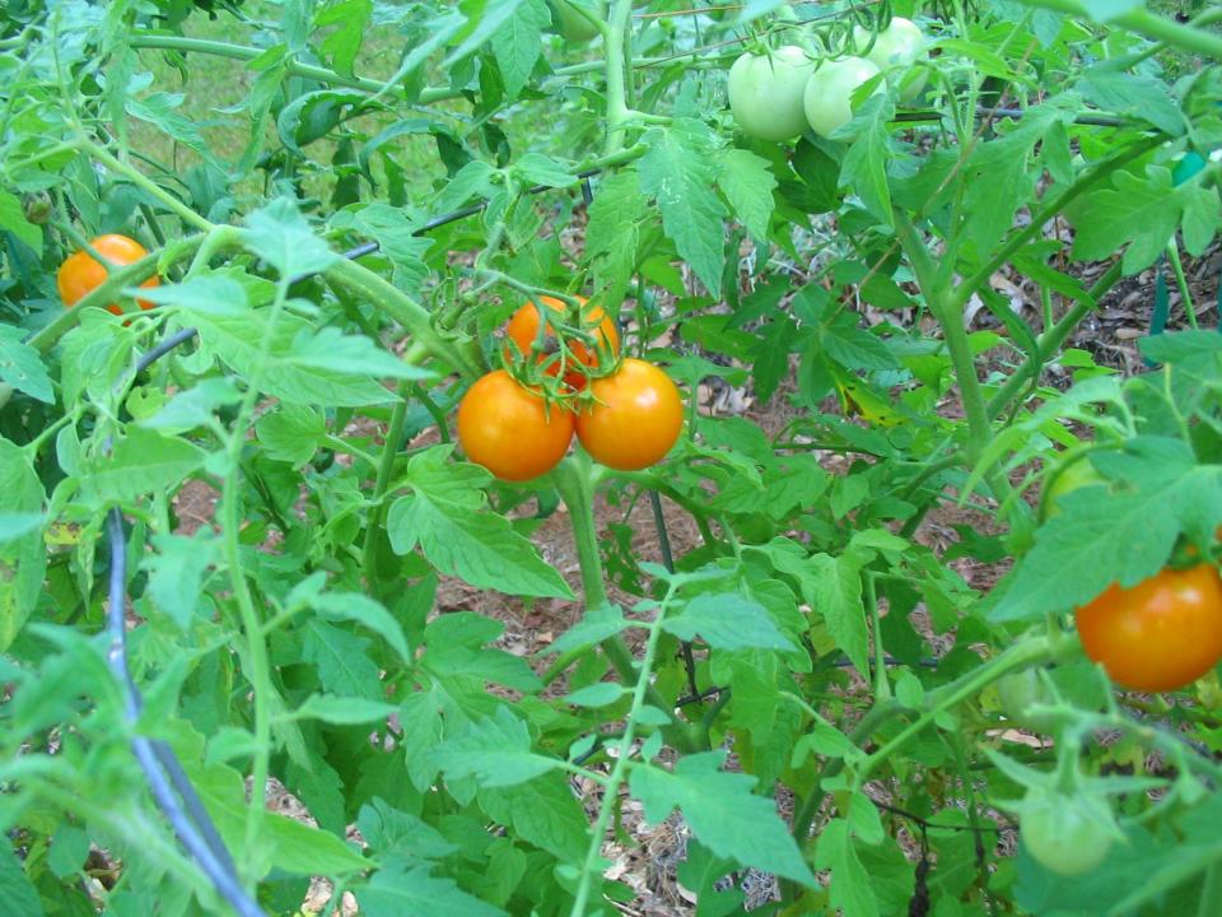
Operator: Based on this photo, what's the distance between the plant stem located at (243, 587) and the green unripe tomato located at (770, 93)? Report lengths in mm.
Robot: Around 402 mm.
Operator: is the ripe orange tomato located at (512, 428) thinner than 100 mm across
Robot: Yes
Operator: How wide is the green unripe tomato located at (770, 93), so I know how far to open the claw? Report lengths in mm.
Robot: Just about 47 mm.
Operator: Which object has the greater depth, the plant stem located at (243, 587) or the ripe orange tomato located at (512, 428)?
Robot: Probably the ripe orange tomato.
Operator: If I'm looking through this camera, how far away is the small green tomato located at (835, 92)? Report lengths in mm.
Robot: The camera is 813 mm from the small green tomato located at (835, 92).
